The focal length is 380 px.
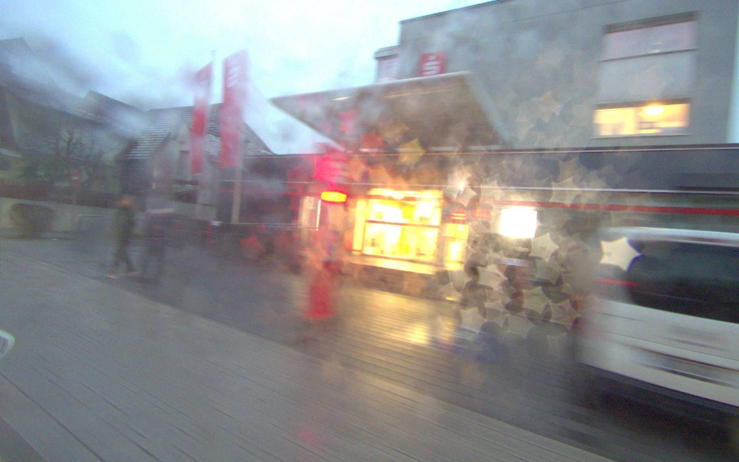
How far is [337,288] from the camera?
620cm

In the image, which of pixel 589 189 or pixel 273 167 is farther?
pixel 273 167

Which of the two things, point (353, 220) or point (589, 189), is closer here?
point (589, 189)

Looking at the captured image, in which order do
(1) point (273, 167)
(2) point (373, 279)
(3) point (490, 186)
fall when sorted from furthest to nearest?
1. (1) point (273, 167)
2. (3) point (490, 186)
3. (2) point (373, 279)

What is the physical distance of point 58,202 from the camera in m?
16.2

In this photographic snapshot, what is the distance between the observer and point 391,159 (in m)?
13.1

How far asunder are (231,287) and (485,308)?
5340 mm

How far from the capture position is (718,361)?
3.00 m

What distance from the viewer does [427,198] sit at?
12503 mm

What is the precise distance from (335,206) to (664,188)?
852 cm

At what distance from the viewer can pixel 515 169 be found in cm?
1113

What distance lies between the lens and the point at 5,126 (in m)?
23.8

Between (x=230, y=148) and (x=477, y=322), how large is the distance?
10.4 m

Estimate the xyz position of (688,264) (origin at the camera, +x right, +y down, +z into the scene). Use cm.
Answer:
(269, 19, 322)

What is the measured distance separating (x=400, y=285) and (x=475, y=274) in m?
1.83

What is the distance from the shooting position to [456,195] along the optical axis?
12148mm

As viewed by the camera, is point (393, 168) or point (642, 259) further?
point (393, 168)

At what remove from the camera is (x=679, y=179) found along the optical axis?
358 inches

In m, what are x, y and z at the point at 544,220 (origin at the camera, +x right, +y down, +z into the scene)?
(4.97, -0.58, 10.88)

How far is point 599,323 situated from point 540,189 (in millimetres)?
7983

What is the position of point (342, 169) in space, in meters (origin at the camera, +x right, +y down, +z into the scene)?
(-0.46, -1.10, 6.04)

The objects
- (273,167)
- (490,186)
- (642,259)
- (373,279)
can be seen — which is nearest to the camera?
(642,259)

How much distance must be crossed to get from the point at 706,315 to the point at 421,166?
10024 millimetres
